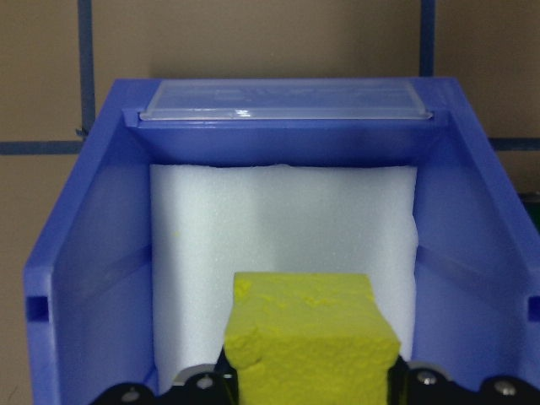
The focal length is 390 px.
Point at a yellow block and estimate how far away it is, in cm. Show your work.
Position in the image: (310, 339)
Opposite edges: (225, 338), (396, 338)
Size in pixels = 396 − 225 = 171 px
Physical size ≈ 5.7 cm
Depth = focal length × physical size / size in pixels = 390 × 5.7 / 171 = 13.0 cm
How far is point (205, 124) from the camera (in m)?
0.217
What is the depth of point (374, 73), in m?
0.277
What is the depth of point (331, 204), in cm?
25.5
